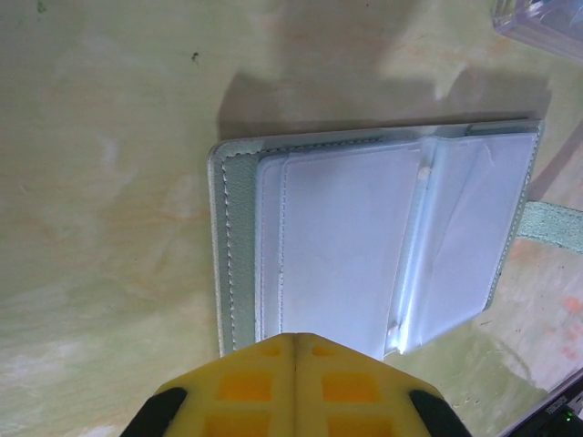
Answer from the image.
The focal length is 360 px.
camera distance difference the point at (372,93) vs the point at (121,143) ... 31 millimetres
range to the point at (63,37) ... 67 millimetres
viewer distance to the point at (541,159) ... 182 millimetres
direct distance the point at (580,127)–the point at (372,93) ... 157 millimetres
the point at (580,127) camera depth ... 193 millimetres
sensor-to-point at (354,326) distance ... 132 millimetres
